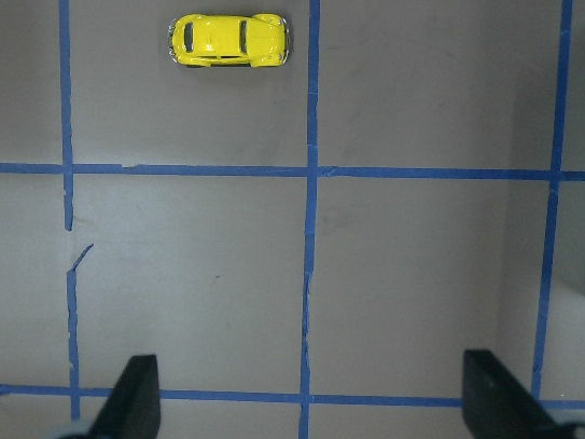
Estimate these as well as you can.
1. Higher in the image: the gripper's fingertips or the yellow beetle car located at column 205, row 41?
the yellow beetle car located at column 205, row 41
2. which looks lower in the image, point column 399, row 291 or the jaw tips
the jaw tips
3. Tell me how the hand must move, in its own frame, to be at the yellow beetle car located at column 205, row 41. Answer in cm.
left: 7.2, then up: 15.1, then forward: 31.0
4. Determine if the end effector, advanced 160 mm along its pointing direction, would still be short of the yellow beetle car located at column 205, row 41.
yes
